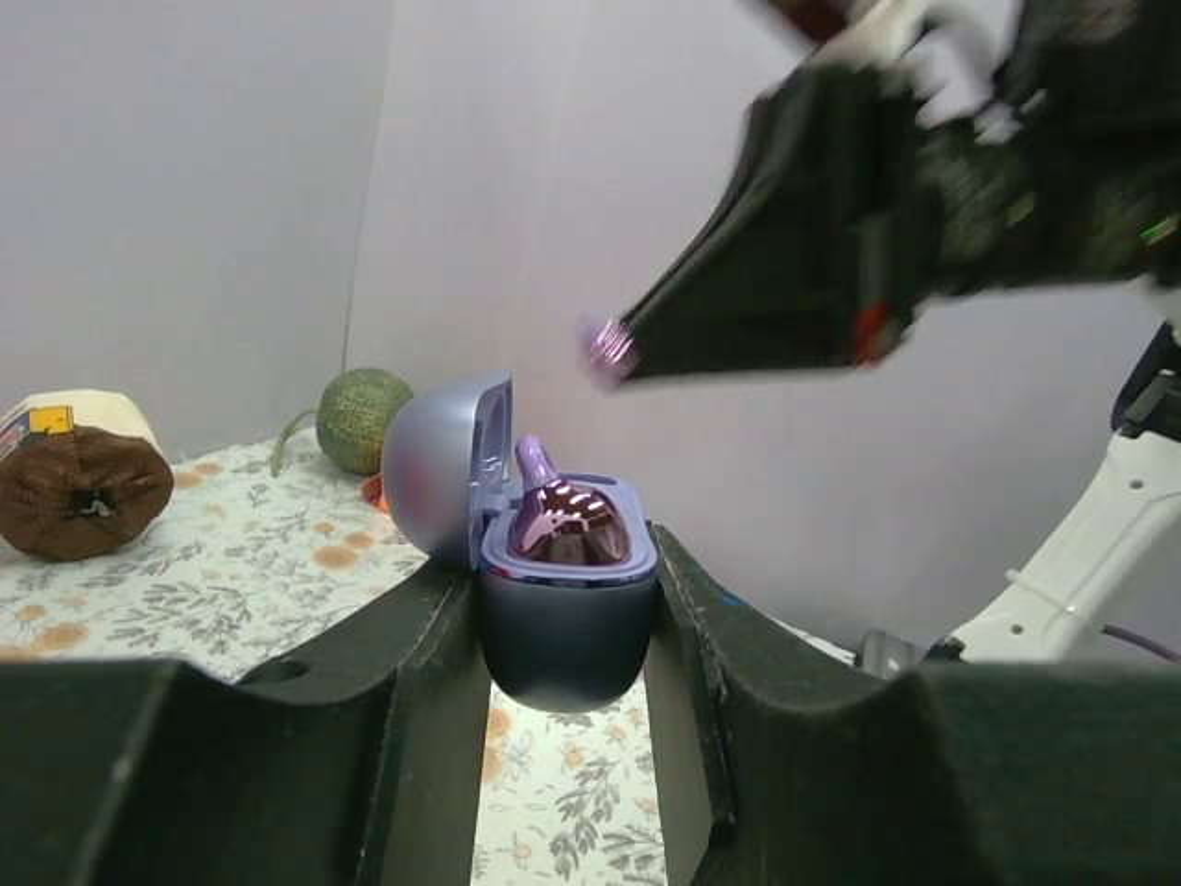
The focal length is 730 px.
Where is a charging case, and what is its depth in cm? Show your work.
Position in the image: (563, 628)
Opposite edges: (441, 387), (629, 688)
Apparent span = √((629 − 441)² + (688 − 387)²) = 355 px
Real span ≈ 5.4 cm
Distance = focal length × real span / apparent span = 730 × 5.4 / 355 = 11.1 cm
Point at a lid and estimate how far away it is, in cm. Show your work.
Position in the image: (449, 442)
Opposite edges: (441, 560), (449, 387)
Apparent span = √((449 − 441)² + (560 − 387)²) = 173 px
Real span ≈ 2.6 cm
Distance = focal length × real span / apparent span = 730 × 2.6 / 173 = 11.0 cm
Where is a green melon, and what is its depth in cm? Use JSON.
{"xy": [355, 414], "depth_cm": 79.1}
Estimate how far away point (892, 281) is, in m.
0.228
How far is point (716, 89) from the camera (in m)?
0.716
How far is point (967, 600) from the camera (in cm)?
72.9
